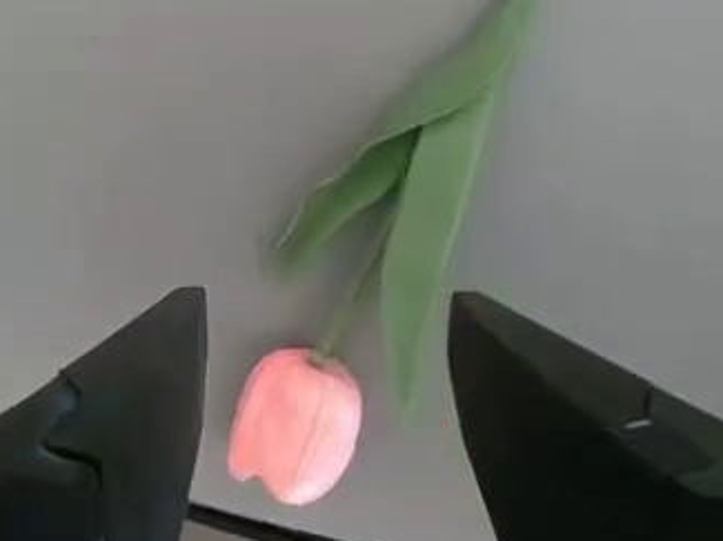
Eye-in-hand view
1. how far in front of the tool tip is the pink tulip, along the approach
7.5 cm
